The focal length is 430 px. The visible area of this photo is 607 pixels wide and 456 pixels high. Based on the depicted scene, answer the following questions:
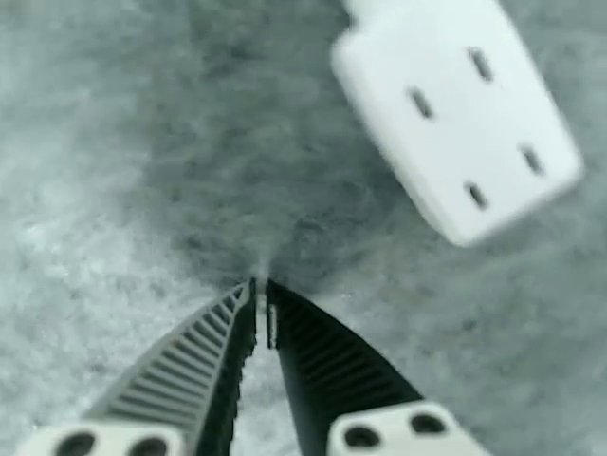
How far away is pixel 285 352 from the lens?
0.097 meters

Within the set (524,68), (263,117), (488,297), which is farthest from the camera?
(488,297)

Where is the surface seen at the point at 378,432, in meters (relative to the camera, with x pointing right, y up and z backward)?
(0.012, -0.031, -0.065)

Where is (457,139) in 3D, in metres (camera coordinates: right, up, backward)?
(0.029, 0.017, -0.081)

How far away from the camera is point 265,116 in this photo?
9.9cm

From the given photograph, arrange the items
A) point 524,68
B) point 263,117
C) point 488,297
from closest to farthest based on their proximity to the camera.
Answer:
point 524,68
point 263,117
point 488,297

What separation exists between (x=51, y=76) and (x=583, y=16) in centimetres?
11.7

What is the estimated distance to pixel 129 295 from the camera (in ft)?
0.384

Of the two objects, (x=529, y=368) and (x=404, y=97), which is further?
(x=529, y=368)

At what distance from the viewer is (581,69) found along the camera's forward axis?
9.8 cm

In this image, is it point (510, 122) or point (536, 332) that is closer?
point (510, 122)

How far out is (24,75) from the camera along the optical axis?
0.306 feet

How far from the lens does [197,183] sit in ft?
0.344

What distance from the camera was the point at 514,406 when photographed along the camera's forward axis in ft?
0.458

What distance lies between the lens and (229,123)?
99 mm

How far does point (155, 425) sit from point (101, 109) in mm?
68

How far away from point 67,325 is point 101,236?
1.21 inches

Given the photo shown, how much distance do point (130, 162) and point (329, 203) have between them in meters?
0.049

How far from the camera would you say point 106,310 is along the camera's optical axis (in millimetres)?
118

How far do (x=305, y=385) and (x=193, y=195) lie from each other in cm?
5.3

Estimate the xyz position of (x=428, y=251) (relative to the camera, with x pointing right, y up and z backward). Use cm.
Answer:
(3.4, -0.6, -11.5)

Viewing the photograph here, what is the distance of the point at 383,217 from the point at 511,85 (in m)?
0.043

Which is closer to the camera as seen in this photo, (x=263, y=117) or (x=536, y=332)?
(x=263, y=117)
